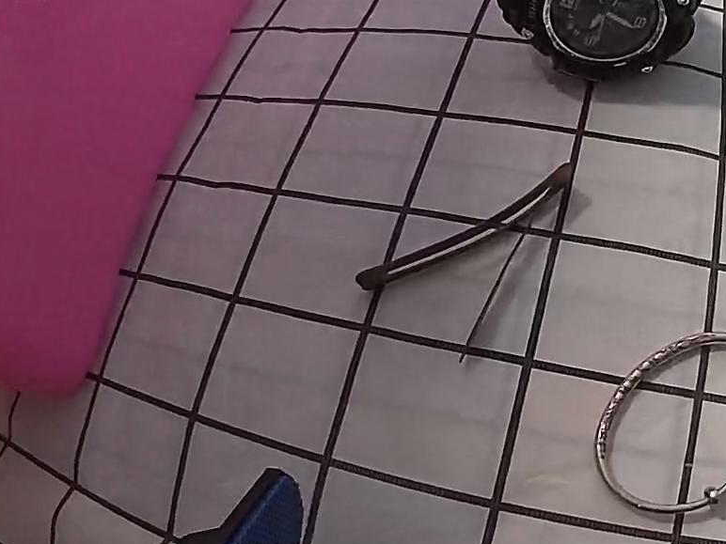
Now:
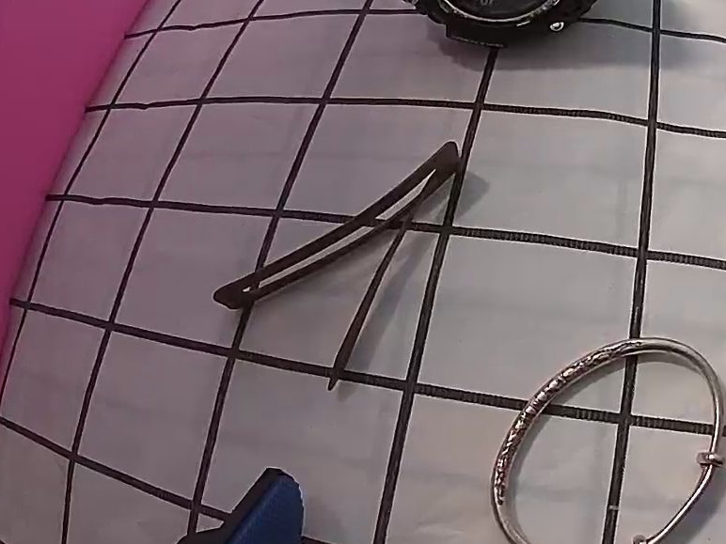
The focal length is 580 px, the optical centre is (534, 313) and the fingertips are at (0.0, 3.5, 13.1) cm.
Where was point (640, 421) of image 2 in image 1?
[711, 397]
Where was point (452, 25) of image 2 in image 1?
[559, 60]
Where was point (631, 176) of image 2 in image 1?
[705, 201]
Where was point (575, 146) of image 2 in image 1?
[659, 172]
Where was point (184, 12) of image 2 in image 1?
[290, 14]
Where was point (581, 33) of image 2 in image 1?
[663, 74]
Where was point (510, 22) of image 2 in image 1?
[609, 62]
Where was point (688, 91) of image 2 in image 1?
out of view
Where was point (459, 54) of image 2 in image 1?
[561, 84]
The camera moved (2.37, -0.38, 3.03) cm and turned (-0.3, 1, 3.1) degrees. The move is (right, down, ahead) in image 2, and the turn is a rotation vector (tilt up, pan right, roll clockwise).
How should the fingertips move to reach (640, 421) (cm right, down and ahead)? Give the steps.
Same point in image 1: (711, 397)
Lens distortion: too large to triangulate
Depth ≈ 12.1 cm
Right of the camera = (x - centre x) * depth / focal length = (640 - 534) * 12.1 / 580 = 2.2 cm
Down from the camera = (y - centre y) * depth / focal length = (421 - 313) * 12.1 / 580 = 2.3 cm
Offset = (right, down, depth) - fingertips = (2.2, 2.3, 12.1) - (0.0, 3.5, 13.1) = (2.2, -1.2, -1.0) cm
Between the fingers? maybe
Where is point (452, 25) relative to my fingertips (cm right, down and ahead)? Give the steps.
Same point in image 1: (559, 60)
Lens distortion: too large to triangulate
Depth ≈ 14.8 cm
Right of the camera ≈ -2.3 cm
Down from the camera ≈ -8.1 cm
Offset = (right, down, depth) - fingertips = (-2.3, -8.1, 14.8) - (0.0, 3.5, 13.1) = (-2.3, -11.6, 1.7) cm
Between the fingers? no
